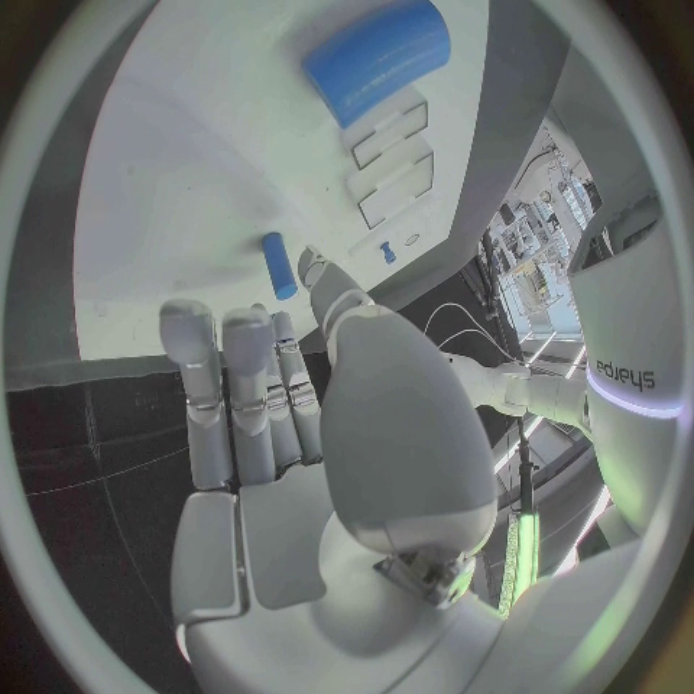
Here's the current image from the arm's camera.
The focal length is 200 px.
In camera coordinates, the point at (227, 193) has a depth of 3.6in.
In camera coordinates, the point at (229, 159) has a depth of 3.0in.
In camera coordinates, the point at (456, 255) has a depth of 17.9in.
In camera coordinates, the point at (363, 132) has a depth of 3.5in.
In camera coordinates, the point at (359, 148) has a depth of 3.8in.
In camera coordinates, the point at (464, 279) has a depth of 27.0in.
